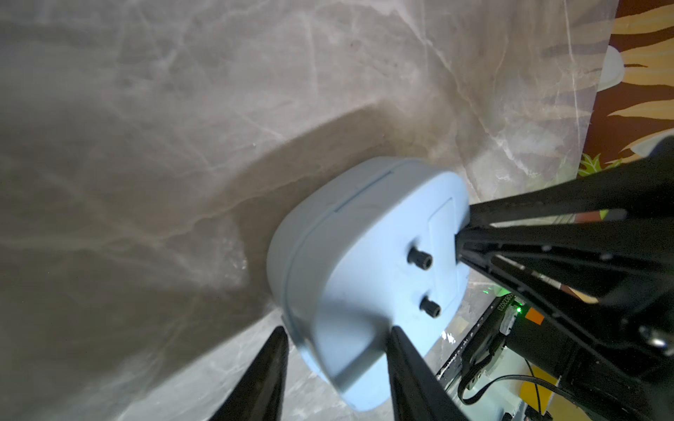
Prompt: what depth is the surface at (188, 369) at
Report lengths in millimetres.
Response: 91

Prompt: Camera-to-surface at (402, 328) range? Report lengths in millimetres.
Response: 99

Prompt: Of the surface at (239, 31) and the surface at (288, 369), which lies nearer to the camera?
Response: surface at (239, 31)

